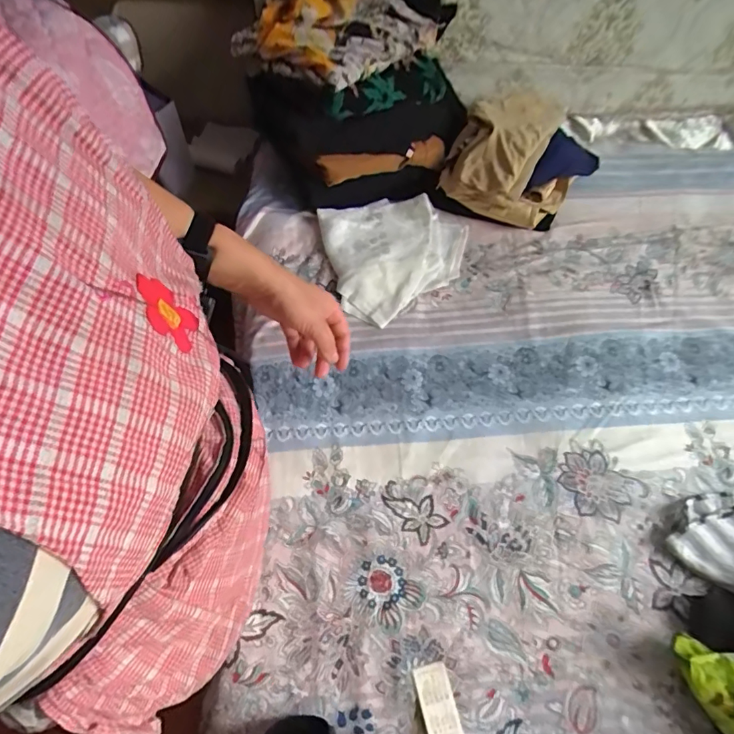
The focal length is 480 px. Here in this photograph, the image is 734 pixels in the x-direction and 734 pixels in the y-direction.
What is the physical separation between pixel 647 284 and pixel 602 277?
0.077m

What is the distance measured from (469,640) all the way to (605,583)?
7.66 inches

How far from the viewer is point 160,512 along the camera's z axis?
0.239 metres

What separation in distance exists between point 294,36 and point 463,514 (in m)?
0.810

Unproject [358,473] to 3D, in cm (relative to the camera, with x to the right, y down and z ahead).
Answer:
(-1.3, 15.7, 70.4)

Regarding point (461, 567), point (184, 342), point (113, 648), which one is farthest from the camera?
point (461, 567)

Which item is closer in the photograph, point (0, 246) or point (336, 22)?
point (0, 246)

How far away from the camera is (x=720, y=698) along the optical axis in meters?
0.521

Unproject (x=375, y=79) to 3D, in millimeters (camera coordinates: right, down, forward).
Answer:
(16, -497, 822)

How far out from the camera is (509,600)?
2.034 feet

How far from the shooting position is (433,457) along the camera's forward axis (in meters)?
0.712

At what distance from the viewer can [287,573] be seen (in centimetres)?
63.6

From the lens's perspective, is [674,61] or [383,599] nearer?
[383,599]

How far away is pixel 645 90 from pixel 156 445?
1196mm

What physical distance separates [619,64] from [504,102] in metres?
0.281

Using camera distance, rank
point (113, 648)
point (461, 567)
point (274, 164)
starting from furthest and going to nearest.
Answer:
point (274, 164)
point (461, 567)
point (113, 648)

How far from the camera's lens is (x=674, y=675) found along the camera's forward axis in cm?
56.7

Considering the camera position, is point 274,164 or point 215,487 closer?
point 215,487

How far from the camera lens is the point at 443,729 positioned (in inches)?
21.62

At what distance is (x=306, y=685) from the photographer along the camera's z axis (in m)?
0.576

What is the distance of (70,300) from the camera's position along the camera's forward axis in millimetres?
209

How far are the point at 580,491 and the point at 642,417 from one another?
165mm

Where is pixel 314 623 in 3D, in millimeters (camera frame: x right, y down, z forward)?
(-68, 328, 607)
